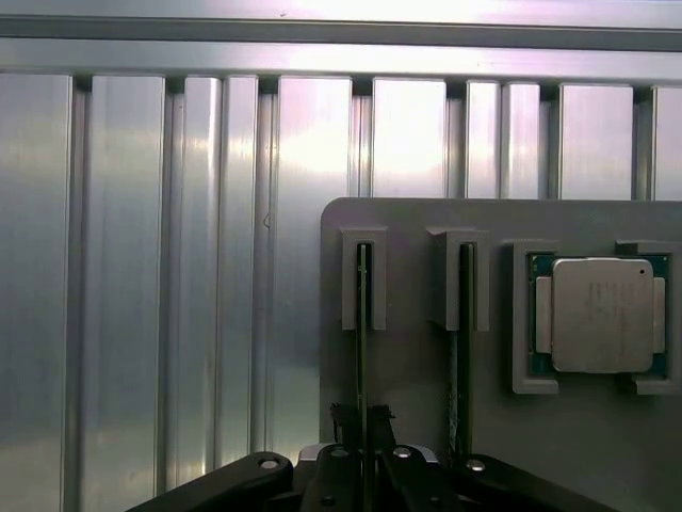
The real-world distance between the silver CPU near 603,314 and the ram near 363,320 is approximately 9.0 centimetres.
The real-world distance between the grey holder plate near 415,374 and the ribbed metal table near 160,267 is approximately 11.4 centimetres.
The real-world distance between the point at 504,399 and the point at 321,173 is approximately 11.8 centimetres.
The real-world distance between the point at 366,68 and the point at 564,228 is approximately 10.5 centimetres.
